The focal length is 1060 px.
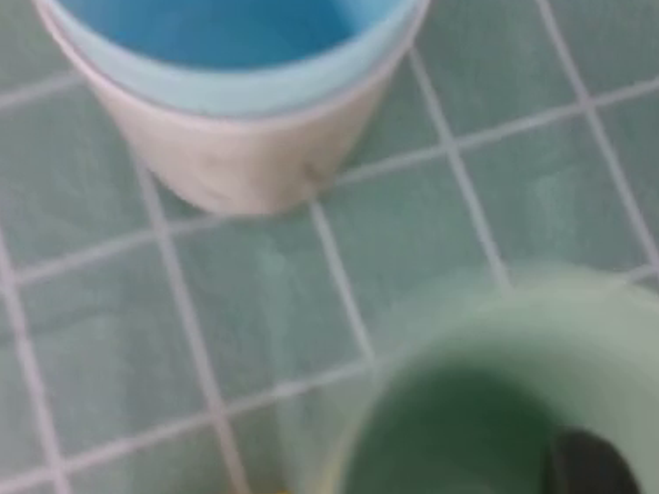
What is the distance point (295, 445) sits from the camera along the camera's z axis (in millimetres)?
261

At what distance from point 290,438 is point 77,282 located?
66 millimetres

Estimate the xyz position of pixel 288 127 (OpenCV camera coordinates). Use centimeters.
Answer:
(-0.8, -2.2, 19.2)

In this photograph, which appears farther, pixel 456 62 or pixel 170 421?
pixel 456 62

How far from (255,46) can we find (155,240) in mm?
56

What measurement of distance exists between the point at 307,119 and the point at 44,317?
0.356 ft

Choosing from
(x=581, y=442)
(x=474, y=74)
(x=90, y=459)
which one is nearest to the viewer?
(x=581, y=442)

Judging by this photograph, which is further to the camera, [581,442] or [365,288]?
[365,288]

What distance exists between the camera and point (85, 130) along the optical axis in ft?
0.913

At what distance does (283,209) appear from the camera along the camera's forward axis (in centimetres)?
27.0

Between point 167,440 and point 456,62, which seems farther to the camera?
point 456,62

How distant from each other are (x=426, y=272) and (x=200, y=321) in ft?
0.194

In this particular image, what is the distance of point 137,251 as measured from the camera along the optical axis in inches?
10.66

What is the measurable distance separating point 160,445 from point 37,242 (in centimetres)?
6.1

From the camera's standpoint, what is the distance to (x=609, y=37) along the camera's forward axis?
292mm

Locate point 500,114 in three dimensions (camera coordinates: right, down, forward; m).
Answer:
(0.046, -0.036, 0.285)

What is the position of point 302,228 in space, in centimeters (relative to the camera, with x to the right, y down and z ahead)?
(-0.7, -0.5, 27.4)

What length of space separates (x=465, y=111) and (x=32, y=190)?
116mm

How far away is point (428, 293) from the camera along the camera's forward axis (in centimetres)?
27.3

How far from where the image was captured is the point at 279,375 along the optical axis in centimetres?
26.5

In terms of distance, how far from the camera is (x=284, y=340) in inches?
10.51

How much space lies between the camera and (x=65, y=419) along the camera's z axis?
260 mm

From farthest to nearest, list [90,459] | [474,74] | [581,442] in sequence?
1. [474,74]
2. [90,459]
3. [581,442]
